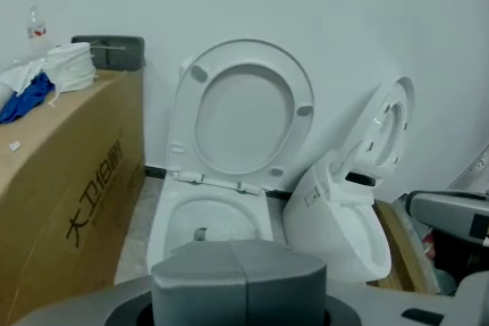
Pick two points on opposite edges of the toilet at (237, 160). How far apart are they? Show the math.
Real size ≈ 35.6 cm
Edges: (168, 148), (288, 170)
Size in the image = sqrt((288 - 168)^2 + (170 - 148)^2) = 122 px
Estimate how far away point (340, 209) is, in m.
0.700
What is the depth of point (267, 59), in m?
0.316
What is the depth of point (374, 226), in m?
0.749
